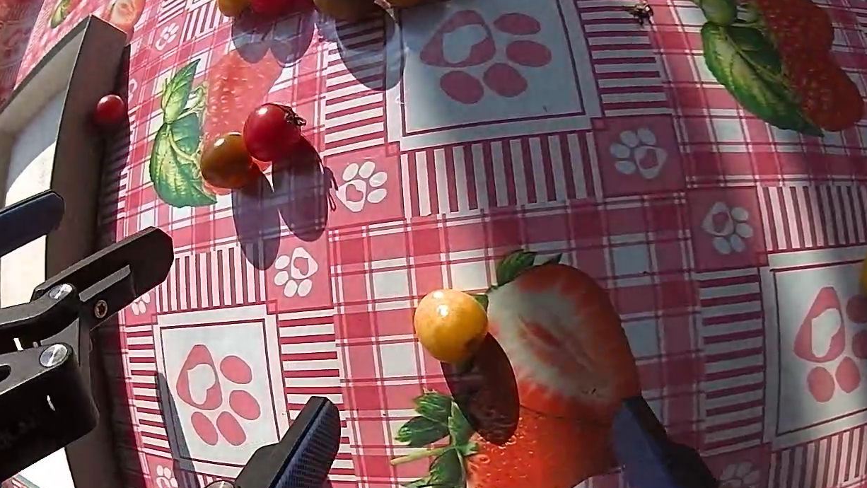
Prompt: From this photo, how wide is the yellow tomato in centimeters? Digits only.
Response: 2.1

